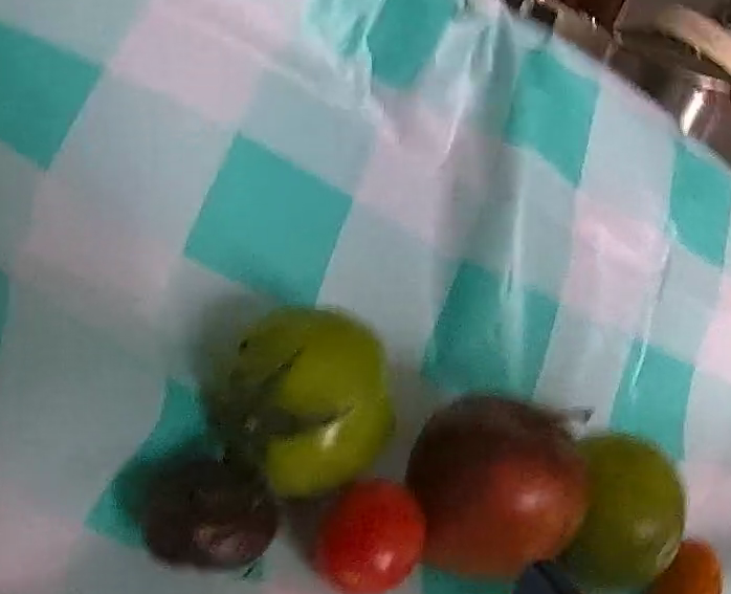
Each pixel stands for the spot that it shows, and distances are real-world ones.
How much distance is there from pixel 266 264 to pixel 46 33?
0.125m

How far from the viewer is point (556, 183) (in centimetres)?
28.6

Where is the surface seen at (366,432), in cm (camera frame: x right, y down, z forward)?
(0.1, 4.0, 19.0)

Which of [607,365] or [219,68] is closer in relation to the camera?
[219,68]

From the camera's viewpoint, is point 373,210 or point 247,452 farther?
point 373,210

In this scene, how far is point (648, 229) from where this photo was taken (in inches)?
12.12

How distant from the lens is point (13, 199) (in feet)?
0.579

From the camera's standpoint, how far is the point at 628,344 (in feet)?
1.013

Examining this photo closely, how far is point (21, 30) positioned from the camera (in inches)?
8.00

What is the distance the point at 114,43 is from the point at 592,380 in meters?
0.258

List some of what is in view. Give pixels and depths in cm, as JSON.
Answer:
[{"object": "dark purple fruit", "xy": [206, 511], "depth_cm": 15.6}, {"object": "green tomato", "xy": [318, 397], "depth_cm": 18.1}, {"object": "lid", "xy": [724, 68], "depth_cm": 82.3}, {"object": "small orange", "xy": [685, 581], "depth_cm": 23.5}, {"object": "small red tomato", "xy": [369, 537], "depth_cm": 17.5}, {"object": "reddish-brown apple", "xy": [497, 485], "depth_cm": 18.8}]

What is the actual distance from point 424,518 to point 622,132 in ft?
0.707

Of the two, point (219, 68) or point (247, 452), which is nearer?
point (247, 452)

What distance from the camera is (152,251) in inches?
8.60

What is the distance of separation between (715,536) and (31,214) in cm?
34.8

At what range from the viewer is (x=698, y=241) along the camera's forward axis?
32.0 centimetres

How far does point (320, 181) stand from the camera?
0.854 ft

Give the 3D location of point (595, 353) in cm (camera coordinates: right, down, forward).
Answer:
(11.3, 2.4, 30.1)
